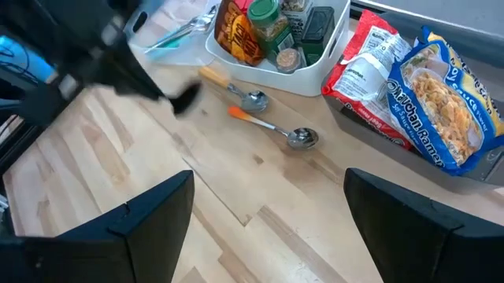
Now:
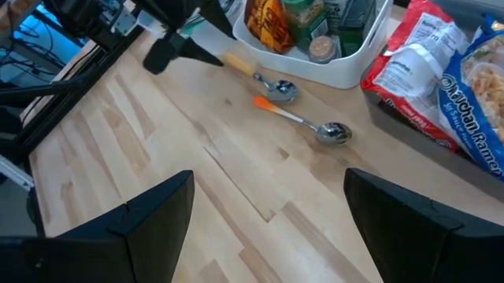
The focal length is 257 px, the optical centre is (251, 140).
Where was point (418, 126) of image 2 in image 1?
[375, 127]
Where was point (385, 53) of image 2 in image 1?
[341, 62]
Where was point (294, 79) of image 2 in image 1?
[264, 88]
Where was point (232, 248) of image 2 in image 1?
[211, 254]
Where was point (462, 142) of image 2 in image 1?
[411, 139]
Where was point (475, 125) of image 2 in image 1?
[418, 123]
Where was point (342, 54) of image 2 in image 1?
[307, 64]
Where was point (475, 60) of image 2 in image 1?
[413, 66]
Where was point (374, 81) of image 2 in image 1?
[333, 87]
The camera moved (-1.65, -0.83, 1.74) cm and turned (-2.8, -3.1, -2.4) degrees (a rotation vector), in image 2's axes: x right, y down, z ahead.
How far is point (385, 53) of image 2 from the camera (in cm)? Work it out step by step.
Match in image 1: (341, 62)
Lens distortion: small
With the camera's turn undone = (341, 62) rotated by (2.8, 3.1, 2.4) degrees = (362, 51)
Parallax in x = 362 - 385 = -23 px
Pixels from centre = 362 - 251 = 111 px
Depth = (focal length × move right - pixels from centre × move ahead) / parallax = (257 × (-1.65) - 111 × 1.74) / (-23) = (-424.05 - 193.14) / (-23) = -617.19 / (-23) = 26.8 cm
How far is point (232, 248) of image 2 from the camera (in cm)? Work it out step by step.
Match in image 1: (211, 254)
Lens distortion: small
With the camera's turn undone = (211, 254) rotated by (2.8, 3.1, 2.4) degrees = (221, 237)
Parallax in x = 221 - 232 = -11 px
Pixels from centre = 221 - 251 = -30 px
Depth = (focal length × move right - pixels from centre × move ahead) / parallax = (257 × (-1.65) - (-30) × 1.74) / (-11) = (-424.05 - (-52.2)) / (-11) = -371.85 / (-11) = 33.8 cm
